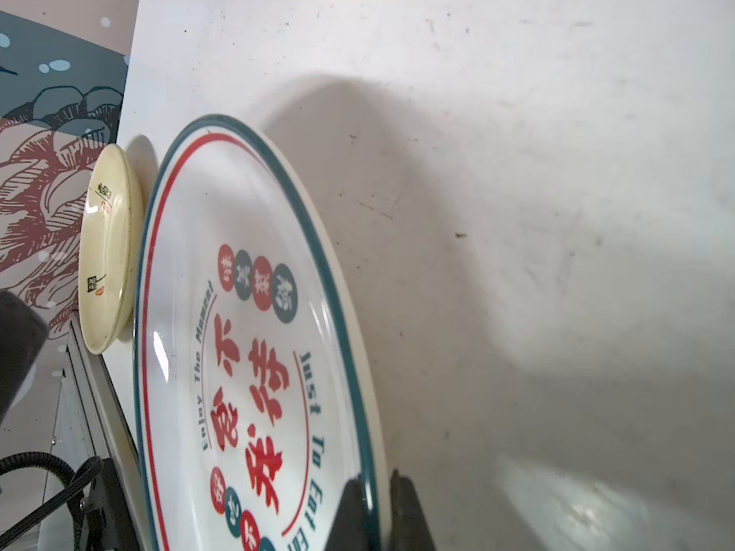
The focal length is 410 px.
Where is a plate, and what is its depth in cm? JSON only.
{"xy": [111, 213], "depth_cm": 35.8}
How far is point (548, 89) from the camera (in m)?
0.091
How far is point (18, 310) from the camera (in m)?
0.106
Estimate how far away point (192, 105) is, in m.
0.252
